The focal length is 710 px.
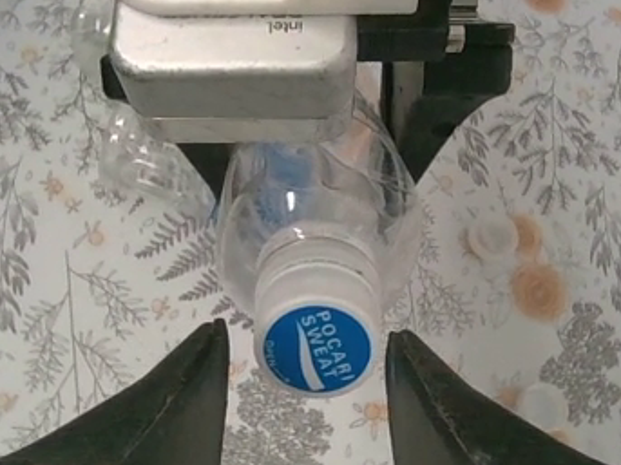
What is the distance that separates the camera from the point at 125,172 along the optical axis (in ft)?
1.484

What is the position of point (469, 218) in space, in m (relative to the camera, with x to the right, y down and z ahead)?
(0.110, -0.010, 0.491)

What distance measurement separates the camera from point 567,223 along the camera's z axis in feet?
1.660

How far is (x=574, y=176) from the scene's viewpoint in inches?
20.59

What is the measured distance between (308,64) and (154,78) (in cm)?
2.6

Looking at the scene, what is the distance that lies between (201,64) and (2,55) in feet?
1.325

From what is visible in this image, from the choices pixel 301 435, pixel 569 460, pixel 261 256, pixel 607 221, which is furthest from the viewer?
pixel 607 221

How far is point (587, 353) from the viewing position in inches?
18.51

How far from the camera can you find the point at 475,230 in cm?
48.9

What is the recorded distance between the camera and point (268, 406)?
16.34 inches

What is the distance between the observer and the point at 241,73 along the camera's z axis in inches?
4.66

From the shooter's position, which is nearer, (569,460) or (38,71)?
(569,460)

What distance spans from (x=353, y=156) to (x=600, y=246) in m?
0.364

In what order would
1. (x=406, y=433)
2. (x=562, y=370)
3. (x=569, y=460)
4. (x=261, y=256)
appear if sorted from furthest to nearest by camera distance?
(x=562, y=370)
(x=261, y=256)
(x=406, y=433)
(x=569, y=460)

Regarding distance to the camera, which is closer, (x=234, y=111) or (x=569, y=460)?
(x=569, y=460)

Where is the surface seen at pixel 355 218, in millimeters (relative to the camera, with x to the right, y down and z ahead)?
(12, -4, 184)

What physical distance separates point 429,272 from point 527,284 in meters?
0.070

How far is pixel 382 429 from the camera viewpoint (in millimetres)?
423

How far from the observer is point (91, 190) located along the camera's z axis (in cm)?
44.4

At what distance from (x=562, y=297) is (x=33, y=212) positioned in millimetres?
347

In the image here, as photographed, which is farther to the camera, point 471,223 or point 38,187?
point 471,223

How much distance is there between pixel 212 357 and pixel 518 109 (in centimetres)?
46.0

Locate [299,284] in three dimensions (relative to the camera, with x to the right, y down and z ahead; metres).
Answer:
(-0.002, 0.012, 0.160)
